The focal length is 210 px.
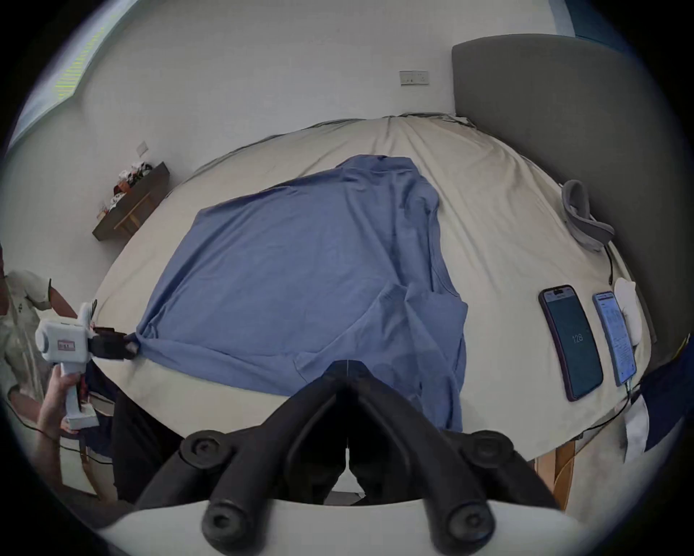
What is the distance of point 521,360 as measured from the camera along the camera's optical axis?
17.2 cm

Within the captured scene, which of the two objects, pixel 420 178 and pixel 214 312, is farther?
pixel 420 178

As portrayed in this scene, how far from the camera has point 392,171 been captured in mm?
468

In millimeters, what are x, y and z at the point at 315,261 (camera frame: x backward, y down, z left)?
(-318, -26, 50)

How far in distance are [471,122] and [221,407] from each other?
1411mm

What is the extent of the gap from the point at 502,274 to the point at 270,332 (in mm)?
333

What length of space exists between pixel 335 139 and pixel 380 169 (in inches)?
17.42

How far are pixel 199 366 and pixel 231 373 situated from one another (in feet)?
0.22

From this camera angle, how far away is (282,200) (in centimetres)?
46.6

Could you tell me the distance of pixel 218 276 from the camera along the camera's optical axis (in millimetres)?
340

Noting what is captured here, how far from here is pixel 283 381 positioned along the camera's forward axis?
8.36 inches

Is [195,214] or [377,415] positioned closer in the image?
[377,415]

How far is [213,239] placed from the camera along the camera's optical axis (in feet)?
1.40

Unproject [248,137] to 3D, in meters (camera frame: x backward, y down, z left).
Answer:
(-1.102, -0.978, 0.681)

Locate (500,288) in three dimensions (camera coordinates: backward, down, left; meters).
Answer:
(-0.231, 0.013, -0.211)

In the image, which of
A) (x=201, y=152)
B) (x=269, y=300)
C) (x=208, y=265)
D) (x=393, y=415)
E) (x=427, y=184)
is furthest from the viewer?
(x=201, y=152)

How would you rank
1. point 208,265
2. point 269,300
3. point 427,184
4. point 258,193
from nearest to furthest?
1. point 269,300
2. point 208,265
3. point 427,184
4. point 258,193

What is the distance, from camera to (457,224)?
316mm

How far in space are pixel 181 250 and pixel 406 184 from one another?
59.9 cm

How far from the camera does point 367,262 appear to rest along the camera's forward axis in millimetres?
298

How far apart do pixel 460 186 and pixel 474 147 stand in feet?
1.16

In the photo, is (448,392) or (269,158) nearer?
(448,392)

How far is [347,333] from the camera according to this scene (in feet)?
0.77
